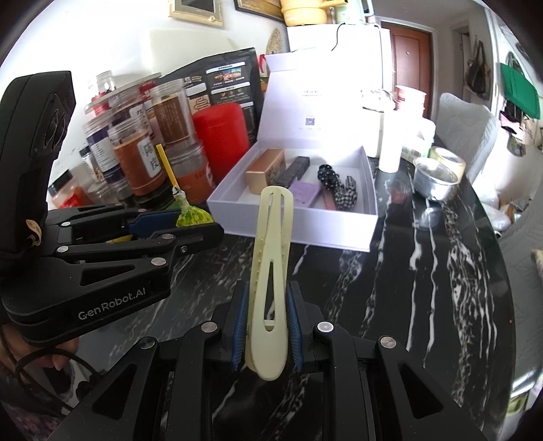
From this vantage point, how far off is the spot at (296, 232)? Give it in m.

0.266 meters or so.

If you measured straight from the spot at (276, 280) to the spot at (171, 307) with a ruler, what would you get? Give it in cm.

My estimate is 18.5 centimeters.

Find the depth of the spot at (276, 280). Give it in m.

0.110 meters.

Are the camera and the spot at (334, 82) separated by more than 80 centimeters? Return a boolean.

false

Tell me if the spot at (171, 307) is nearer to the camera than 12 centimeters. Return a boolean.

false

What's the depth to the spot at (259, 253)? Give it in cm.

Close to 12.2 centimeters.

